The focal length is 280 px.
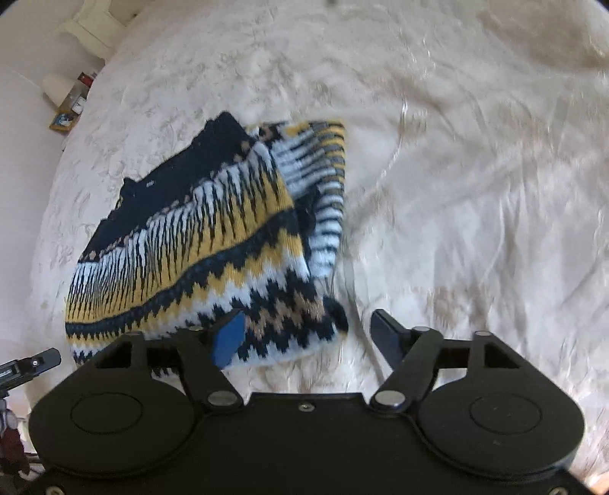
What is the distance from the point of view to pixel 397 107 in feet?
0.74

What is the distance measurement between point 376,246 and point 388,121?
0.12 meters

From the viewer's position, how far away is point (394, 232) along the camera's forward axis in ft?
0.67

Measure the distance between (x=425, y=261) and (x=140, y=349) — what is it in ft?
0.59

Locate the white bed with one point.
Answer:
(476, 190)

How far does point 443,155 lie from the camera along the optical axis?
196mm

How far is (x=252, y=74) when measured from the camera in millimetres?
340

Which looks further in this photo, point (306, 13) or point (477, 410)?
point (306, 13)

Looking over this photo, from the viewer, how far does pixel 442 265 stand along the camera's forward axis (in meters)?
0.18

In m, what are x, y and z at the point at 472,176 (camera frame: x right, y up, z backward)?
(0.124, 0.058, -0.182)

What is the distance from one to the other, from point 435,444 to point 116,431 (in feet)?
0.20

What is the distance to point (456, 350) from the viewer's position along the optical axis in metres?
0.08

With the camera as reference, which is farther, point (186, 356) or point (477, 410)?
point (186, 356)

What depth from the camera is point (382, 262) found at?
0.20m

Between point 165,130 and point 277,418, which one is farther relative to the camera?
point 165,130

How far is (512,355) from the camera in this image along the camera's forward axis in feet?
0.22

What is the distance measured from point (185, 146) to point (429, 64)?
1.007 feet

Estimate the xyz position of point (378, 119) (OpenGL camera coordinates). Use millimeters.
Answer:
(64, 122, -233)
